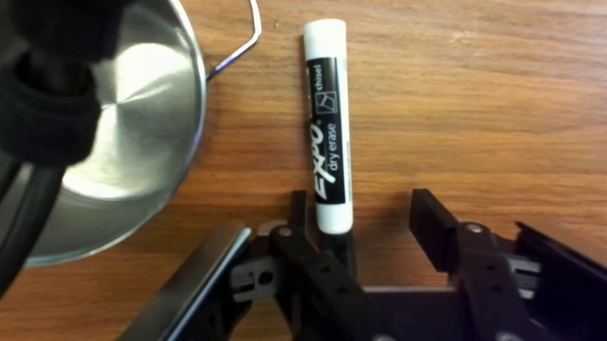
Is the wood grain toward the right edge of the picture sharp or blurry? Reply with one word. Blurry
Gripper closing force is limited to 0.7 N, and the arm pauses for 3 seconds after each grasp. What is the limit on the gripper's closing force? The closing force is limited to 0.7 N.
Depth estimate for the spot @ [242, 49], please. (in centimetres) 15.5
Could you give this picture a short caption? Robot gripper approaching a dry erase marker
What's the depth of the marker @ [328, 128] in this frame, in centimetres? 14.6
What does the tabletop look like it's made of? It looks like wood, or a surface with a wood-grain finish.
